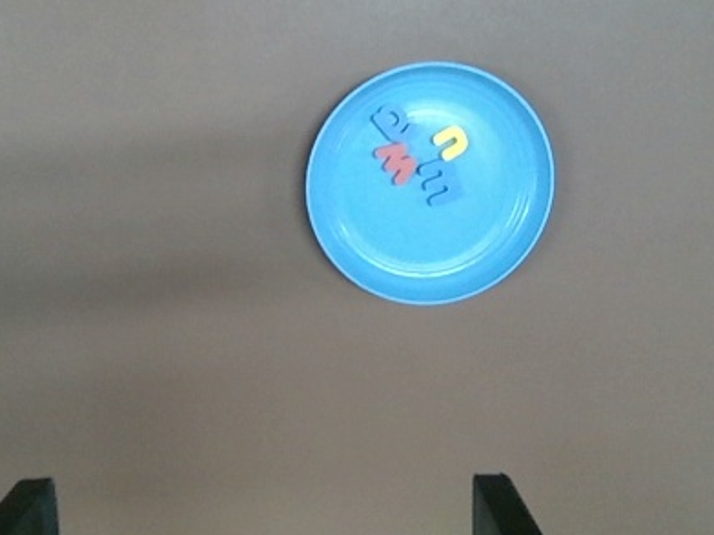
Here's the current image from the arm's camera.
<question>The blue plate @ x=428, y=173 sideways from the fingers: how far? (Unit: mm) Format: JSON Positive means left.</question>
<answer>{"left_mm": -109}</answer>
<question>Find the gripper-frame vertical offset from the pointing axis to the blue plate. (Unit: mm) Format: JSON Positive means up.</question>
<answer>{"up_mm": 58}</answer>
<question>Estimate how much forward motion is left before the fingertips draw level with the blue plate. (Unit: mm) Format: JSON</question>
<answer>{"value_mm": 420}</answer>
